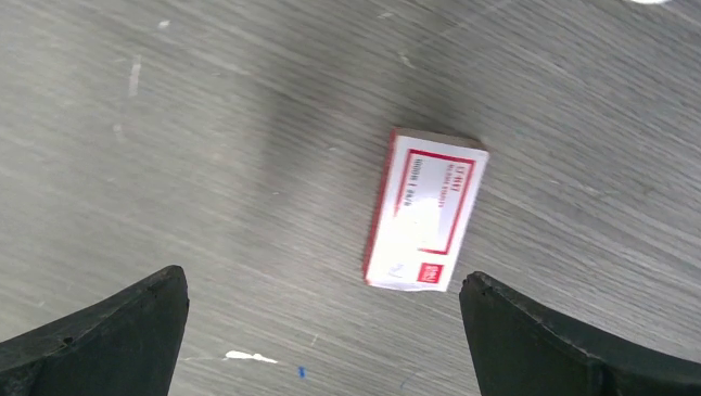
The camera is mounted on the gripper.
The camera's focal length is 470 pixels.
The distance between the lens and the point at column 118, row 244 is 21.9cm.
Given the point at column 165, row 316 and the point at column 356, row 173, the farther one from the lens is the point at column 356, row 173.
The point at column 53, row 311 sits 23.3cm from the camera.
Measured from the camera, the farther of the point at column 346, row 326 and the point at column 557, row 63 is the point at column 346, row 326.
